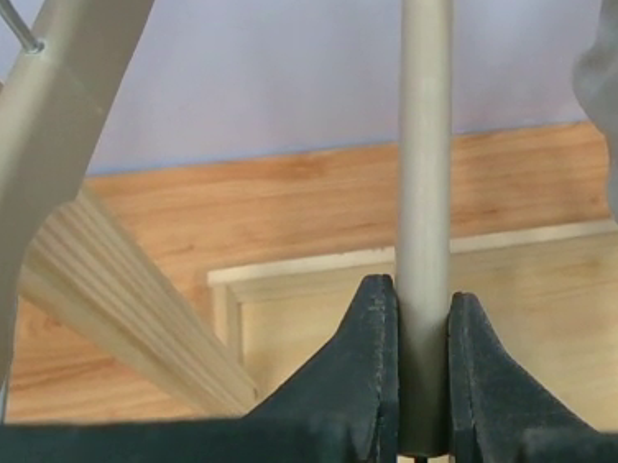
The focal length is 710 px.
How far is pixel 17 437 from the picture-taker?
3.8 centimetres

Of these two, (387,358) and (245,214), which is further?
(245,214)

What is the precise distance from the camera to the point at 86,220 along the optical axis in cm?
26.3

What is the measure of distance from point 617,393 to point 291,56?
406 mm

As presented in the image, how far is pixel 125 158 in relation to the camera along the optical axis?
0.736 m

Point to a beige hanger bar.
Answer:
[424, 142]

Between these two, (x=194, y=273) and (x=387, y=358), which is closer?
(x=387, y=358)

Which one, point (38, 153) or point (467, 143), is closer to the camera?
point (38, 153)

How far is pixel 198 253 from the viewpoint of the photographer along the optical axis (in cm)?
69.9

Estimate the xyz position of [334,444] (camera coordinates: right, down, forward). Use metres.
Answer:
(0.002, 0.012, 0.041)

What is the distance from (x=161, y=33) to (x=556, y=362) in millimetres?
432

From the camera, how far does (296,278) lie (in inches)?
24.92

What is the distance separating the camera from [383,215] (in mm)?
696

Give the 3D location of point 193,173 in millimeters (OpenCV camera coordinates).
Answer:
(-112, -59, 743)

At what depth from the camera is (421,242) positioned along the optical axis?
125mm

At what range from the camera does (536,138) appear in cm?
71.8

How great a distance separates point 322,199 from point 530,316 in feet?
0.760

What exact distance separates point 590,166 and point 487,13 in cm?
21.7
